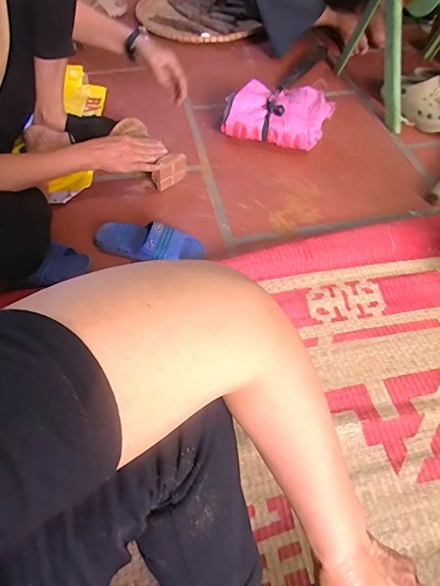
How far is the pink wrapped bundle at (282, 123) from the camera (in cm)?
94.5
